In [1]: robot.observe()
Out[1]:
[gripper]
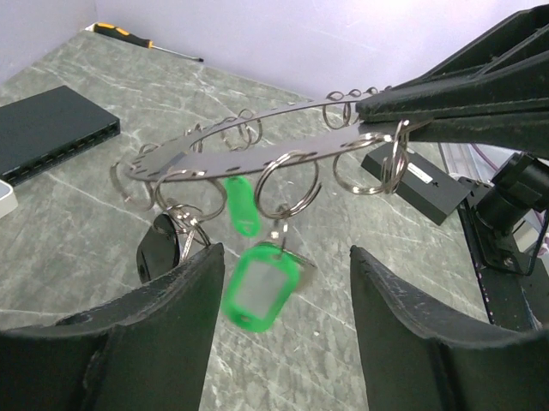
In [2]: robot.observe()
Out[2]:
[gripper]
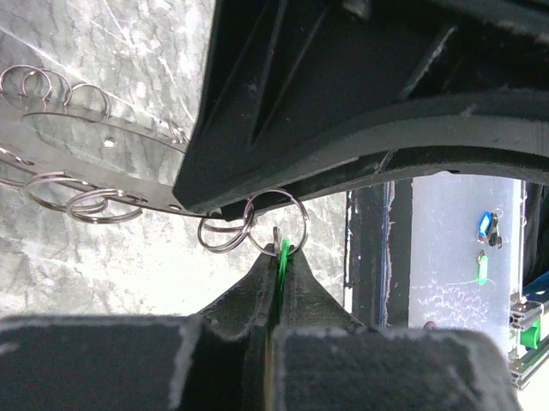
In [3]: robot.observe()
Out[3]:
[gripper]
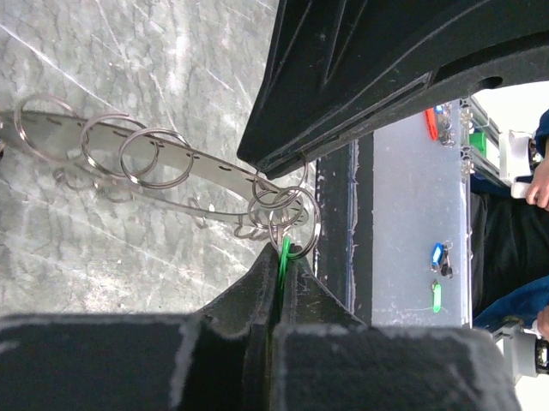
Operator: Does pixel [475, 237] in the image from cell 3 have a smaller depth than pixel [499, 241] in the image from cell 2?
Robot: nope
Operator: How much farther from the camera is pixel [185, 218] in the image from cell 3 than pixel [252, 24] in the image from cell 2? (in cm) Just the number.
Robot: 18.1
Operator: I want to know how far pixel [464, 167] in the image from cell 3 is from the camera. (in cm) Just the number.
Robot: 78.8
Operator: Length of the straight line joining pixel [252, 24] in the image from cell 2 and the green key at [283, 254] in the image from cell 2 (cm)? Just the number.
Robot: 7.1
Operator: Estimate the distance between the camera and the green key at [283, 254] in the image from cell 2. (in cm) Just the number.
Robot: 12.5
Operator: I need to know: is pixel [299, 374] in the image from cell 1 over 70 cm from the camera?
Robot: nope
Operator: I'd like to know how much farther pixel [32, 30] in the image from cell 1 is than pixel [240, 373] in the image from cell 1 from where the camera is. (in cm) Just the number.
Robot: 23.8
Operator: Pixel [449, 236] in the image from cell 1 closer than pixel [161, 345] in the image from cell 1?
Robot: nope
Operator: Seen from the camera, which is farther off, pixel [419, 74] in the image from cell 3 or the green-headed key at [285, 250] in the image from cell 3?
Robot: green-headed key at [285, 250] in the image from cell 3
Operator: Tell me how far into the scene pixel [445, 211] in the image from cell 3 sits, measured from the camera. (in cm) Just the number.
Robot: 69.0
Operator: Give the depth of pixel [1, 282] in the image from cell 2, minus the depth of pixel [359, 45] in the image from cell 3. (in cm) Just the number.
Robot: 9.4
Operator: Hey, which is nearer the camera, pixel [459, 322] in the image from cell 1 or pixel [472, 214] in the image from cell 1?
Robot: pixel [459, 322] in the image from cell 1
